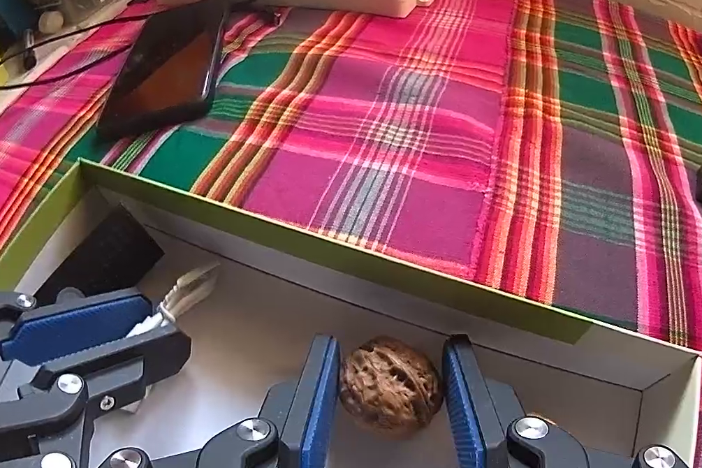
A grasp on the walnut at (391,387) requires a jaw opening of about one inch.
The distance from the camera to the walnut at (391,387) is four inches.
